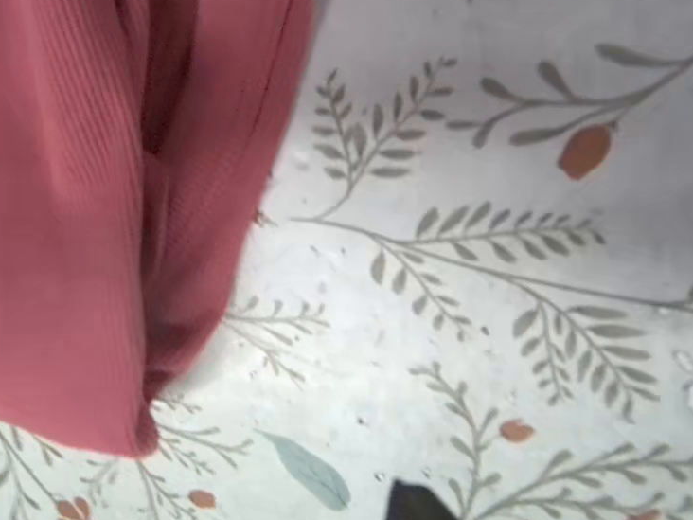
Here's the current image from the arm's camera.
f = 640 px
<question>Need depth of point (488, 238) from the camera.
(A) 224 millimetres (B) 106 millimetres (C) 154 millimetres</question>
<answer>C</answer>
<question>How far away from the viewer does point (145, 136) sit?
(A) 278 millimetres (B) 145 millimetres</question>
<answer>B</answer>
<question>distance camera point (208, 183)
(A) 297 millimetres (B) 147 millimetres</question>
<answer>B</answer>
